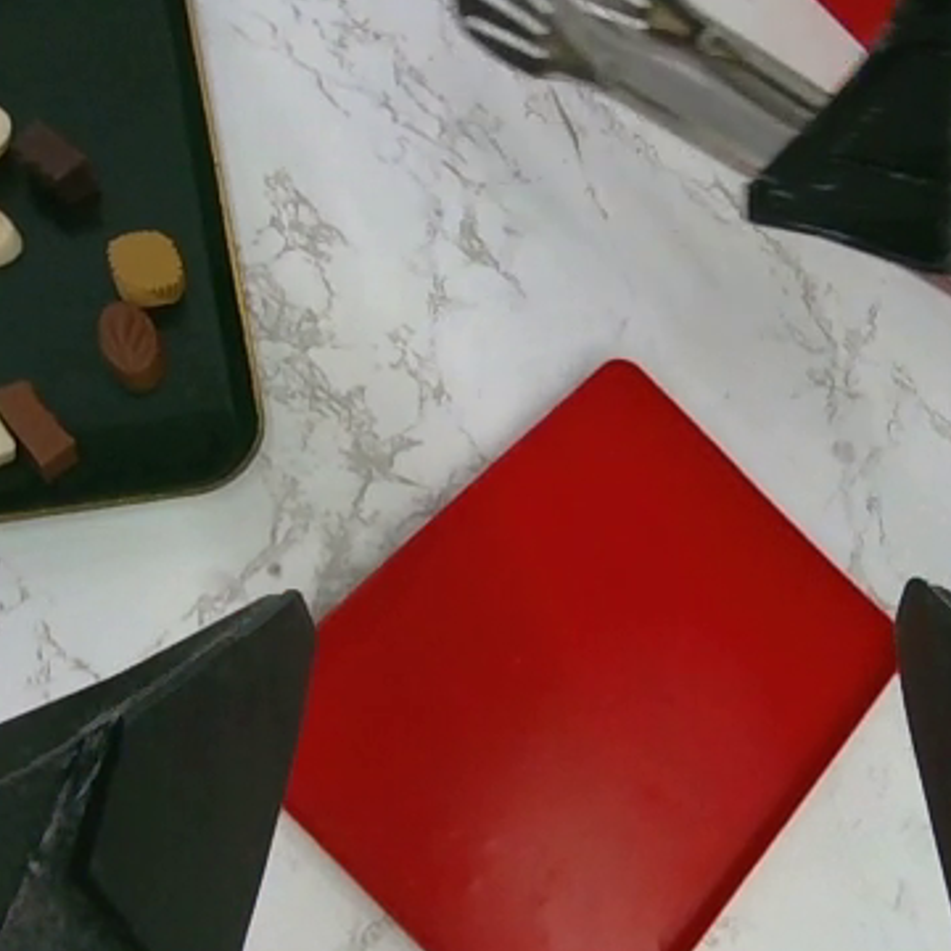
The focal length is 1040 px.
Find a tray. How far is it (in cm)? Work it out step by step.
Pixel: (590, 688)
Edge pixels: (394, 916), (786, 523)
Apparent span = √((786 − 394)² + (916 − 523)²) = 555 px
Actual span ≈ 24.4 cm
Distance from the camera = focal length × actual span ÷ apparent span = 1040 × 24.4 ÷ 555 = 45.7 cm
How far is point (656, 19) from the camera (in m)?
0.338
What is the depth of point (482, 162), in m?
0.518
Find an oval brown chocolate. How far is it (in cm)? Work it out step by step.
Pixel: (128, 336)
Edge pixels: (115, 305), (148, 389)
Apparent span = √((148 − 115)² + (389 − 305)²) = 90 px
Actual span ≈ 3.6 cm
Distance from the camera = focal length × actual span ÷ apparent span = 1040 × 3.6 ÷ 90 = 41.6 cm
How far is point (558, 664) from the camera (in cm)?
44.2
